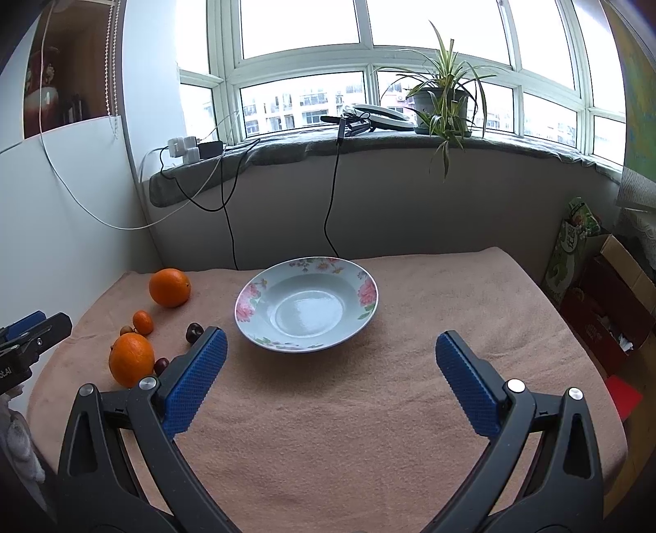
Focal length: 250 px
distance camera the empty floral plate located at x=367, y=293 304 millimeters.
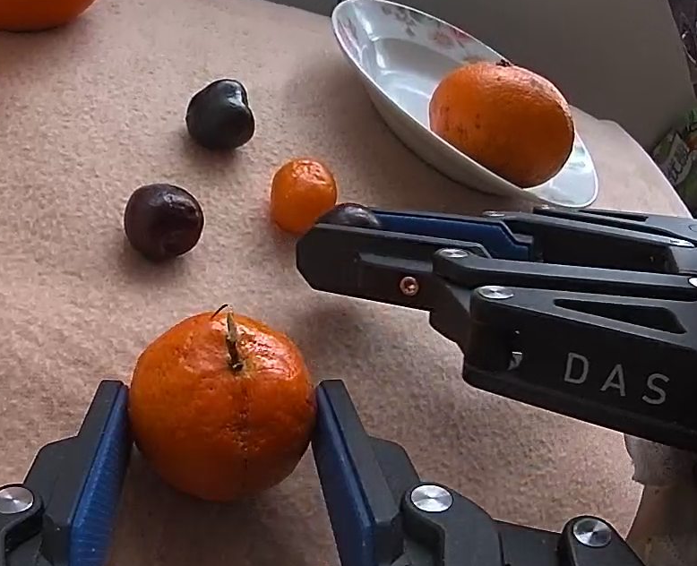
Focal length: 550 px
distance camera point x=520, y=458 178 millimeters.
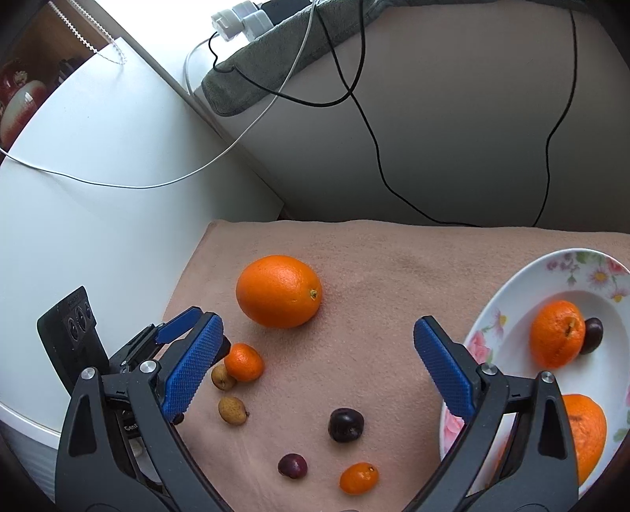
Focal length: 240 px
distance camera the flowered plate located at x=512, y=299 107 millimeters.
